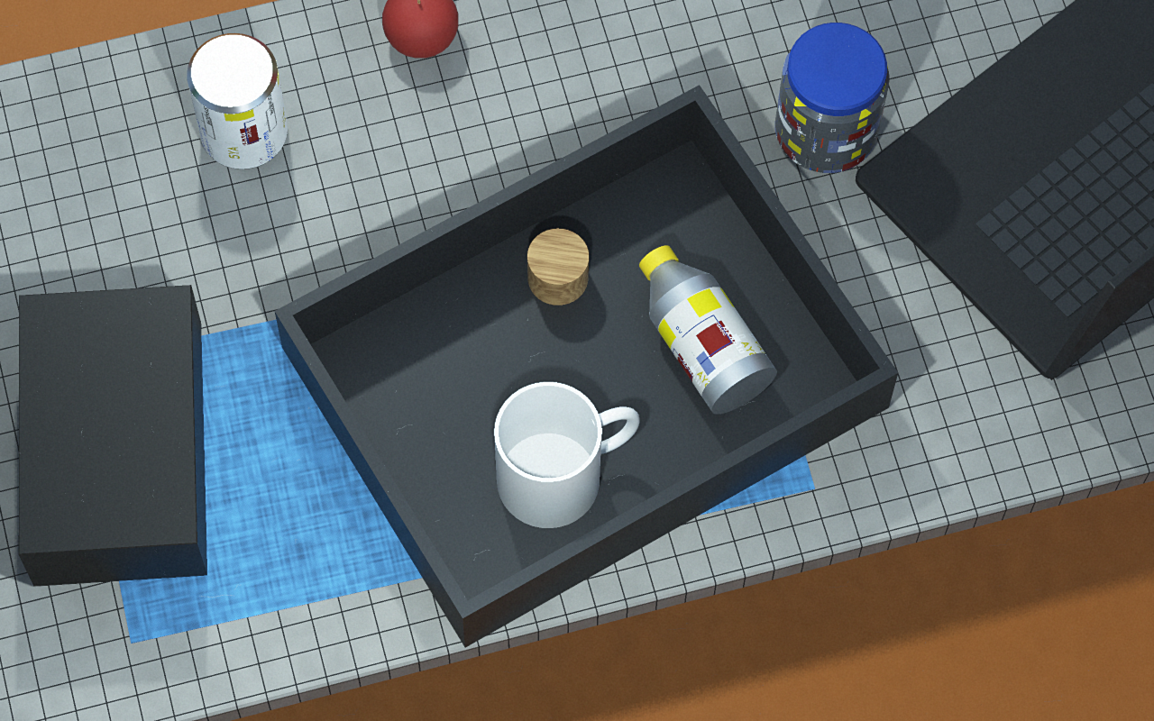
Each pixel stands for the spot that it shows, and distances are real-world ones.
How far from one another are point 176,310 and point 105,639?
26.7 cm

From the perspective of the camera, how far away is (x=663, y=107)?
8.304 feet

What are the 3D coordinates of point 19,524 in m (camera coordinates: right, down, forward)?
(-0.433, 0.127, 2.383)

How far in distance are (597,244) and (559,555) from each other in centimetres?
30.9

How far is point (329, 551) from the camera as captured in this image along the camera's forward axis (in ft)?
8.06

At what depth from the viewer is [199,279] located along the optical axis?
255.0 centimetres

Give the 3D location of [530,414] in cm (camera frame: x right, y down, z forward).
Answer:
(-3.7, 4.3, 244.5)

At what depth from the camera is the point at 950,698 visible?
3.15 meters

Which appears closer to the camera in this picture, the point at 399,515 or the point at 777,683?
the point at 399,515

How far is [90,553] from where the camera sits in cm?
238.3

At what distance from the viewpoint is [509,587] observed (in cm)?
236.9

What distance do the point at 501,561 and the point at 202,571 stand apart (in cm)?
23.8

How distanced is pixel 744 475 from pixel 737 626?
75.5 cm

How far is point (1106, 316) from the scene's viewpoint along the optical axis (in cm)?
241.6

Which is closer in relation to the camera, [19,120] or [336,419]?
[336,419]

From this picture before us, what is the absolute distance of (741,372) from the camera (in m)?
2.45

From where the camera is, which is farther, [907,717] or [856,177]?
[907,717]
